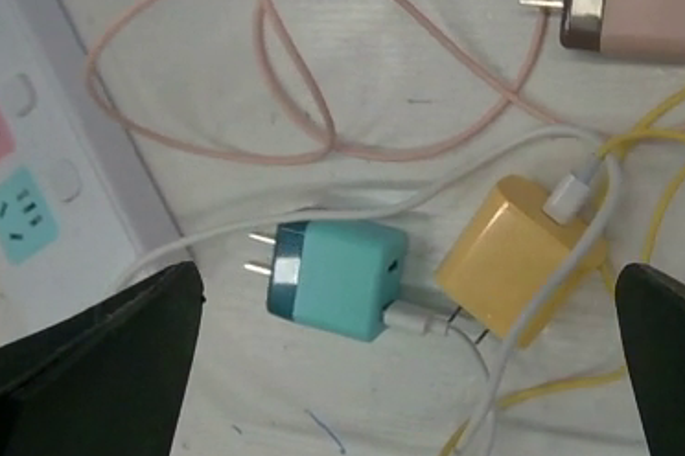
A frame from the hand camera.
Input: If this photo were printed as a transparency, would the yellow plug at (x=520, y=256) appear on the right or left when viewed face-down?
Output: left
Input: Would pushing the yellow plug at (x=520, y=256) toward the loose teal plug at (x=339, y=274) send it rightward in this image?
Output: no
